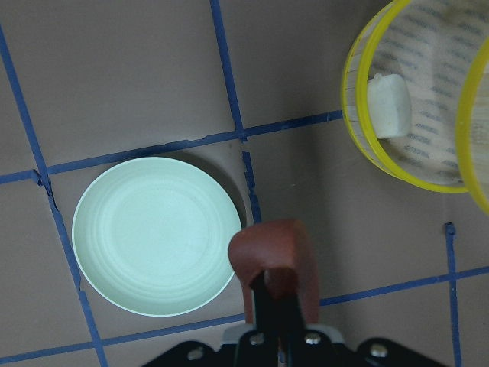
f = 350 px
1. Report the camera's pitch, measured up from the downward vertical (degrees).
12°
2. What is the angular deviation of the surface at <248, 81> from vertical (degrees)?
90°
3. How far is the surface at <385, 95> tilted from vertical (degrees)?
56°
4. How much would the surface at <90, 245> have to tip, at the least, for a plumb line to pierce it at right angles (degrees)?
31°
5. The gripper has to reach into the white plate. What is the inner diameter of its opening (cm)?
18.7 cm
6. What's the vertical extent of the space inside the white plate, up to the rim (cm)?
2.0 cm
